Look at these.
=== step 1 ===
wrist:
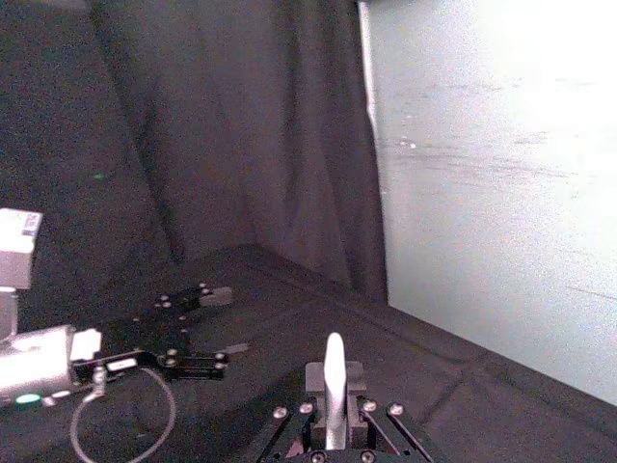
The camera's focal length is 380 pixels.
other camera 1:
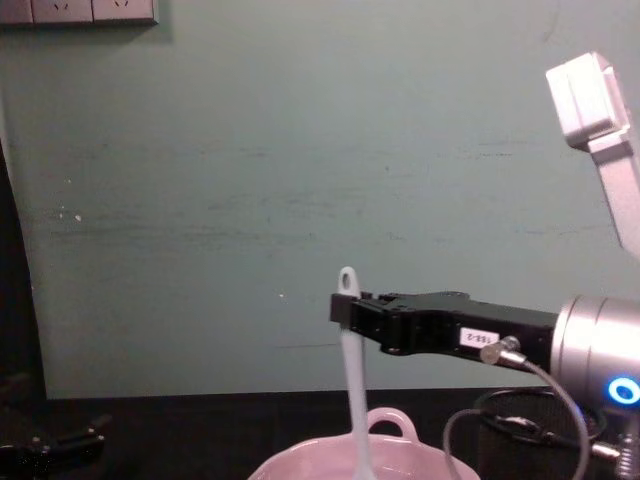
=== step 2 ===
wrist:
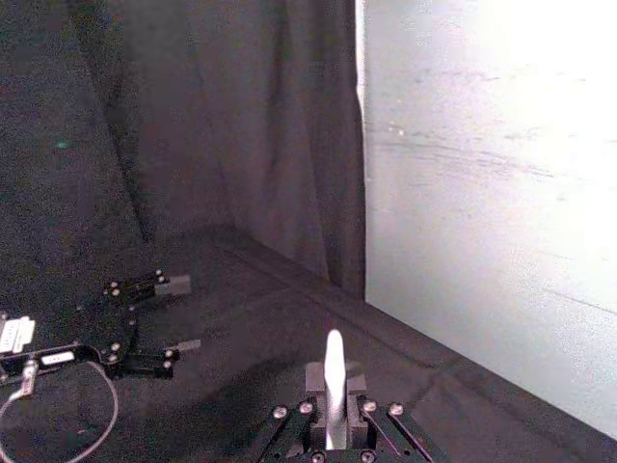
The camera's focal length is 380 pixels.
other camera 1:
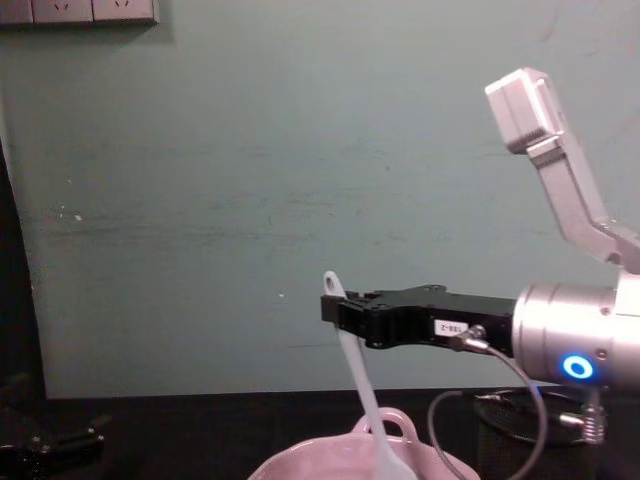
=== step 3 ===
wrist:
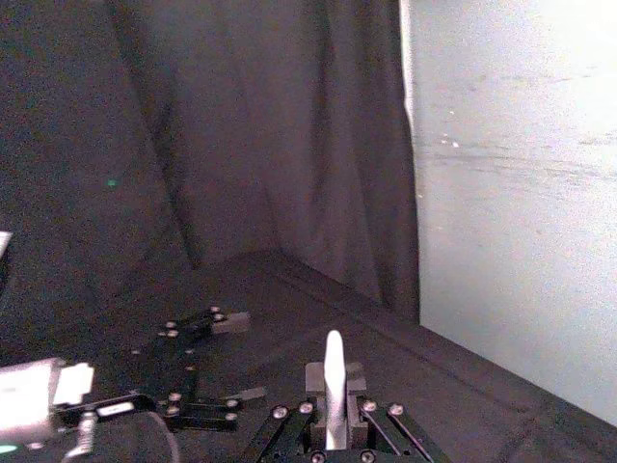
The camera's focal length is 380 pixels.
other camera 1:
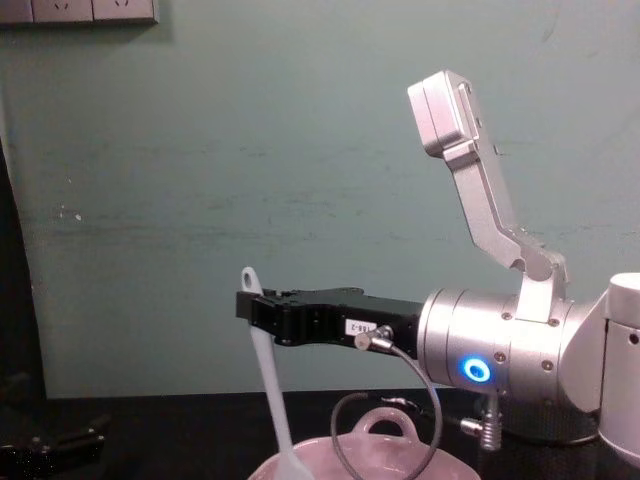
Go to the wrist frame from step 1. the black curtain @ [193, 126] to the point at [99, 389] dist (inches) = 21.8
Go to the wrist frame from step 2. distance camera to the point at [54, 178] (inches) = 25.6
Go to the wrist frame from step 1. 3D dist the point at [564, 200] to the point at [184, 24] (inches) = 28.5
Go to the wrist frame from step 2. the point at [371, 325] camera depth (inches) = 19.2
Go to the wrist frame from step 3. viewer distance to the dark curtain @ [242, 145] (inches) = 28.9
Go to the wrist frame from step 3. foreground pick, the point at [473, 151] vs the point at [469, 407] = point at [469, 407]
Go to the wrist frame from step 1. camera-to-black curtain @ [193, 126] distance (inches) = 29.7
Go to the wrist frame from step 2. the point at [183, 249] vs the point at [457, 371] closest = point at [457, 371]
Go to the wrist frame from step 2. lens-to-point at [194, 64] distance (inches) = 27.4
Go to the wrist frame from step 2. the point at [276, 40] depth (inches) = 28.7
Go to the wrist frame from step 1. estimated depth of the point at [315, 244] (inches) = 36.6
